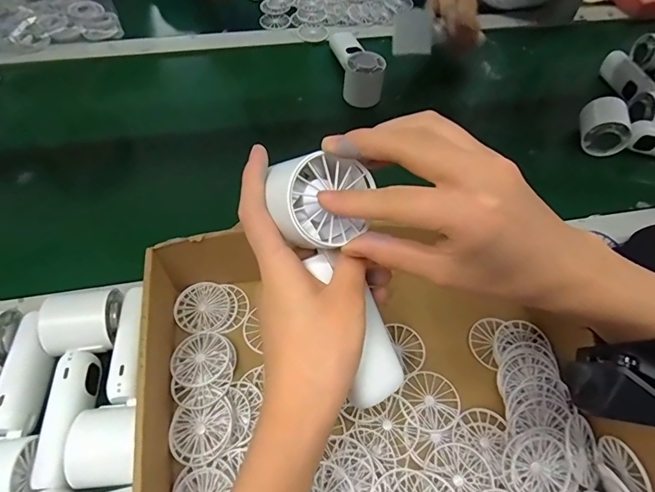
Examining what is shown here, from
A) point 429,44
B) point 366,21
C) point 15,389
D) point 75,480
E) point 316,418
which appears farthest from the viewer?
point 366,21

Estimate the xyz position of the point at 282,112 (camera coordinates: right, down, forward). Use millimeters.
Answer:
(-63, -188, 595)

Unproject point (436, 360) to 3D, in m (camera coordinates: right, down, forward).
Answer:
(0.099, 0.103, 0.382)

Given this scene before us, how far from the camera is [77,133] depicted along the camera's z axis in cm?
91.7

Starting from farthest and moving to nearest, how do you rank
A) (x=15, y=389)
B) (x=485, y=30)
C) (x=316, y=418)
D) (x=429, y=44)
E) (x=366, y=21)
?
(x=485, y=30)
(x=366, y=21)
(x=429, y=44)
(x=15, y=389)
(x=316, y=418)

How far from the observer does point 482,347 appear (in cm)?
39.4

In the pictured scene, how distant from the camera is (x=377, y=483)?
314 mm

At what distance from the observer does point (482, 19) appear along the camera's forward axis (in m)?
0.774

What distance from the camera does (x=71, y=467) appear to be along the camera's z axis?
0.967 feet

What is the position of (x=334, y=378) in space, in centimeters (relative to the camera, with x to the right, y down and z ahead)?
(0.4, 6.5, 20.8)

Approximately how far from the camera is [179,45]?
2.164 ft

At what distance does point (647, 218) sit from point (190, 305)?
20.12 inches

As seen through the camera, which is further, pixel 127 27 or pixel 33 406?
pixel 127 27

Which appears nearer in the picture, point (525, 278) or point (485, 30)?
point (525, 278)

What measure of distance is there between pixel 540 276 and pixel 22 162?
94.9cm

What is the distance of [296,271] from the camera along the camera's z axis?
23.4 cm

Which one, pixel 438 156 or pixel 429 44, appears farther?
pixel 429 44

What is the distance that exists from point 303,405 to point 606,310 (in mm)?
165

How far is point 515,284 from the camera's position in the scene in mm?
213

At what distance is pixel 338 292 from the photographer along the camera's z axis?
23.0 cm

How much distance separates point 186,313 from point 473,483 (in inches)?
11.10

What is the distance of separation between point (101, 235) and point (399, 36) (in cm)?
73.1

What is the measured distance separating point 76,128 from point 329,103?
0.629 meters
